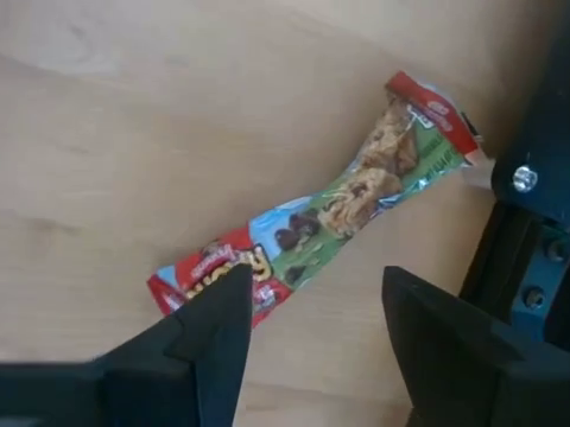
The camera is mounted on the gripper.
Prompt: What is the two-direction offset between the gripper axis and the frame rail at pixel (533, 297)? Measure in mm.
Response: 79 millimeters to the right; 21 millimeters down

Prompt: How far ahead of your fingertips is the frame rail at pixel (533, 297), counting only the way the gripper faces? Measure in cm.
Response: 2.2 centimeters

